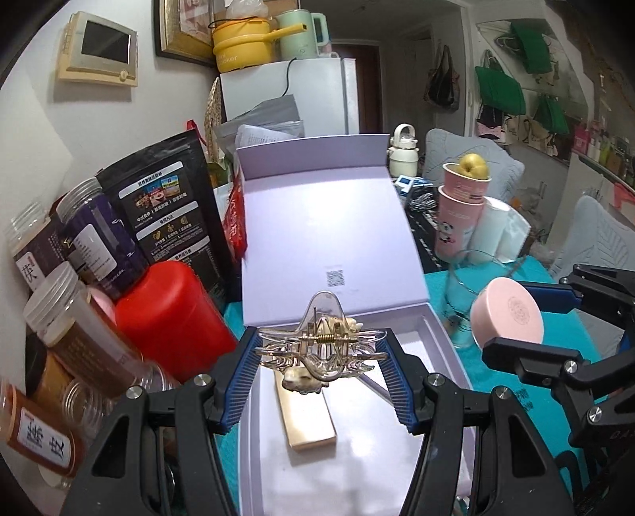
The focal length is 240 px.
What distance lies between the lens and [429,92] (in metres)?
1.57

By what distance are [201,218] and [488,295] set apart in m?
0.30

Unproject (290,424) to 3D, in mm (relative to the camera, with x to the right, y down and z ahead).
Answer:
(-24, 145, 193)

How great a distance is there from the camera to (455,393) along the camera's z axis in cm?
6.5

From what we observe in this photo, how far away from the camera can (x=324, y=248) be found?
29.9 cm

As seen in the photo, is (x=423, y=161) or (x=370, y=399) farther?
(x=423, y=161)

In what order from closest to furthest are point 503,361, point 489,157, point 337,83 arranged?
point 503,361 < point 489,157 < point 337,83

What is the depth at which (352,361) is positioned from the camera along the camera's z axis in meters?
0.10

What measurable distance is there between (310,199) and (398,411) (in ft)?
0.97

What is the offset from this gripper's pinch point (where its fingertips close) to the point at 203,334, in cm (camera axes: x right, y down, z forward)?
(-10.8, 2.9, 8.1)

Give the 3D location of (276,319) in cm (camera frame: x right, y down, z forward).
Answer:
(-4.5, 5.8, 26.8)

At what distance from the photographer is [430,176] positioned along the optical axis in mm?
758

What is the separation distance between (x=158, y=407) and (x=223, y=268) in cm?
28.2

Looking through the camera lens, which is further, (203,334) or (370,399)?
(370,399)

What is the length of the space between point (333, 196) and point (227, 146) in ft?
1.05

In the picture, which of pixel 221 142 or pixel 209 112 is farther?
pixel 221 142

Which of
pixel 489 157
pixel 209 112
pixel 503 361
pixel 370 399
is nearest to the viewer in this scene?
pixel 503 361

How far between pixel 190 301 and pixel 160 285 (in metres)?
0.03

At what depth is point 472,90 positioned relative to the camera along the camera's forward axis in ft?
3.72

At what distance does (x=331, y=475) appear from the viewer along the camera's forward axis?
176 mm

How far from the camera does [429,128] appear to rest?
199.7 cm

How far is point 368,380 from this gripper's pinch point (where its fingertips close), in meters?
0.16

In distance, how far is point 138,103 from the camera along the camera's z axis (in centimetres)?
33.9

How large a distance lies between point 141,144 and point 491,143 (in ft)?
3.05

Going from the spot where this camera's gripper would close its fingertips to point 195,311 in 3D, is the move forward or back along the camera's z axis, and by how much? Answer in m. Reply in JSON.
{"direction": "forward", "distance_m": 0.072}

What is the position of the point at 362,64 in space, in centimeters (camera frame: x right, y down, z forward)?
(68.4, -297.6, 258.6)

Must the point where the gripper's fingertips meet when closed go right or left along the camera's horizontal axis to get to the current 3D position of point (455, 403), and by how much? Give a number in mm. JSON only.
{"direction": "right", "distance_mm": 45}
